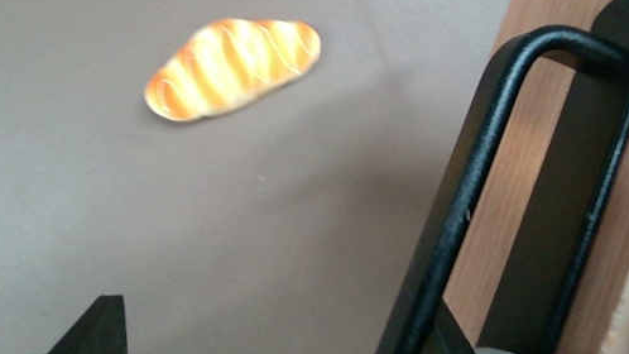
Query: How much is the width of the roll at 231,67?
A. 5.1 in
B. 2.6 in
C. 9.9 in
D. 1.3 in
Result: B. 2.6 in
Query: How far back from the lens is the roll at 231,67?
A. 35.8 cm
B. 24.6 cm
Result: A. 35.8 cm
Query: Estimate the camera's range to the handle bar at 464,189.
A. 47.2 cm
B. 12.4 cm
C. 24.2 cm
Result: B. 12.4 cm
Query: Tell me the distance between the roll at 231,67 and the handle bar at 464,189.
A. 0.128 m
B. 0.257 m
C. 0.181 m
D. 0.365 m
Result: B. 0.257 m
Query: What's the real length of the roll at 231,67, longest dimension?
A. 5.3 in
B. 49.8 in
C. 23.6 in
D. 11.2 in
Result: A. 5.3 in
